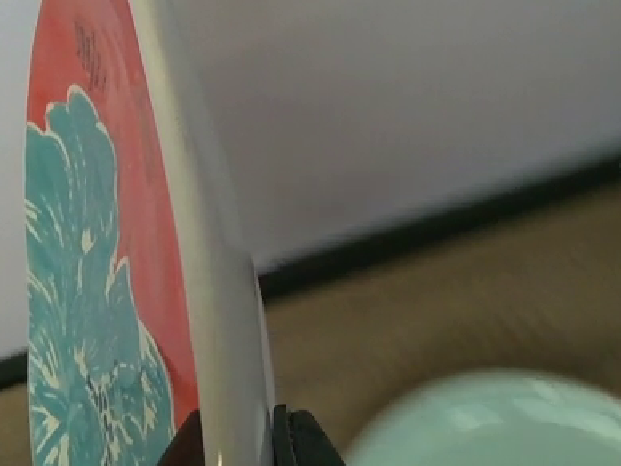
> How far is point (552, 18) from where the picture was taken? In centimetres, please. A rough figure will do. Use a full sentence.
Measured from the camera, point (552, 18) is 33 cm away.
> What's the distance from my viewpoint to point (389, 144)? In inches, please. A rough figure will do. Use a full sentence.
The camera sees point (389, 144) at a depth of 15 in.
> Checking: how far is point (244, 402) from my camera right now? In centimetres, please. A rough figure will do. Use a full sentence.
The estimated depth of point (244, 402) from the camera is 6 cm.
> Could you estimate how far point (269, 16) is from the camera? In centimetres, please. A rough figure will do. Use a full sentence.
Point (269, 16) has a depth from the camera of 29 cm.
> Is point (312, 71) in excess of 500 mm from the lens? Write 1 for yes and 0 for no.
0
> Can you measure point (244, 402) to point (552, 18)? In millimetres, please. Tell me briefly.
Straight-line distance, point (244, 402) to point (552, 18): 326 mm.
